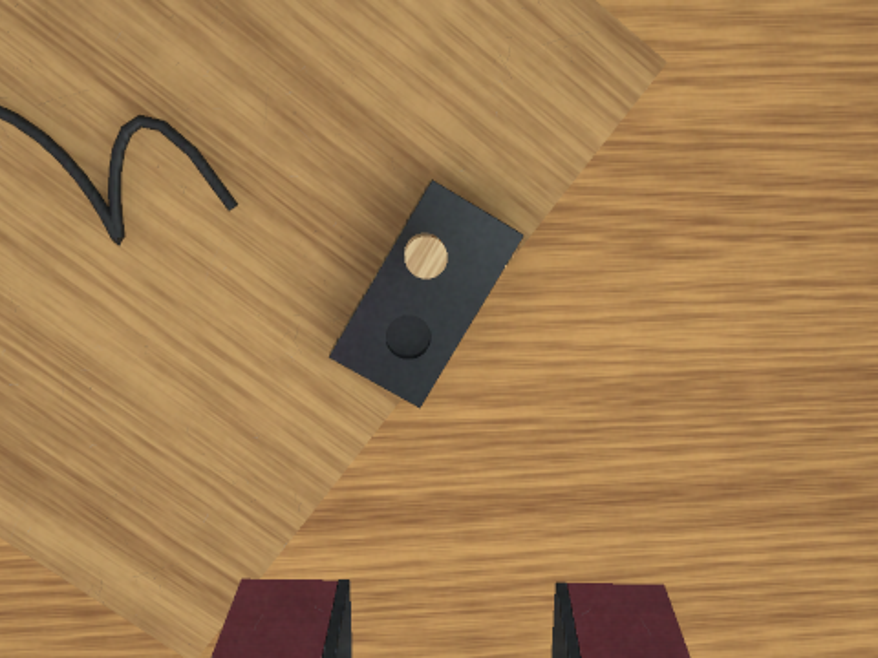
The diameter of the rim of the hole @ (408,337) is 24 mm.
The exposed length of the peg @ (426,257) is 22 mm.
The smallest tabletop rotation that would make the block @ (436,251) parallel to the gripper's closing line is 60°.
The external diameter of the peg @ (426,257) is 21 mm.
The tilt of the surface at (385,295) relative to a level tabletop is 0°.
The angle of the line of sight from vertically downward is 11°.
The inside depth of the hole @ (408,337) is 9 mm.
